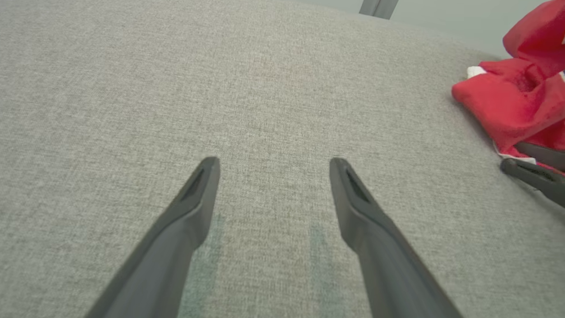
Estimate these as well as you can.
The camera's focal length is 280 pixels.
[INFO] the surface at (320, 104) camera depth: 18.9 cm.
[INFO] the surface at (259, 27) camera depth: 24.7 cm.
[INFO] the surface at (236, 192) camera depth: 13.6 cm.
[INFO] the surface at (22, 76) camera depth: 15.7 cm.
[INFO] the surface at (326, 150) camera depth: 16.4 cm.
